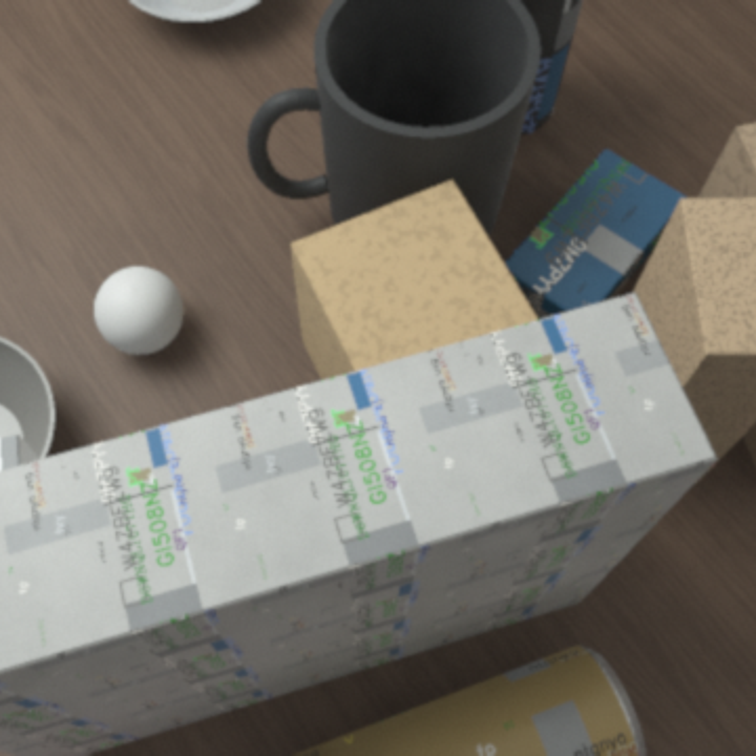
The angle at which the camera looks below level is 65°.
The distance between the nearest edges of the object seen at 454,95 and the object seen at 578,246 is 21 mm.
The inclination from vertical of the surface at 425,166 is 1°.
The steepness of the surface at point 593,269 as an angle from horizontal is 0°.
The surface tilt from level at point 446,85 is 88°.
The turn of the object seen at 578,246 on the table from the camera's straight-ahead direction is 37°.
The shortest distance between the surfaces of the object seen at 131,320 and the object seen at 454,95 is 66 mm.
